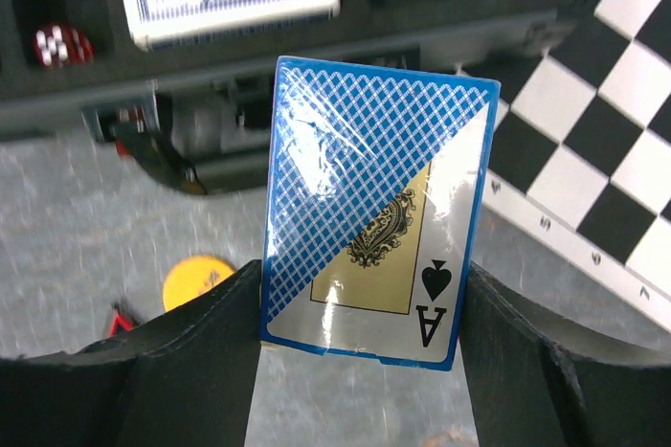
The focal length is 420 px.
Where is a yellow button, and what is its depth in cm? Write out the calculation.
Location: (199, 272)
Opposite edges: (163, 293), (223, 261)
Apparent size = √((223 − 163)² + (293 − 261)²) = 68 px
Physical size ≈ 4.1 cm
Distance = focal length × physical size / apparent size = 420 × 4.1 / 68 = 25.3 cm
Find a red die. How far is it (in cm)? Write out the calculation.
Location: (61, 44)
Opposite edges: (59, 24), (66, 65)
Apparent size = √((66 − 59)² + (65 − 24)²) = 42 px
Physical size ≈ 1.9 cm
Distance = focal length × physical size / apparent size = 420 × 1.9 / 42 = 19.0 cm
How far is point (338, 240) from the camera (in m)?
0.122
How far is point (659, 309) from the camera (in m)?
0.248
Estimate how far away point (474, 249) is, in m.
0.247
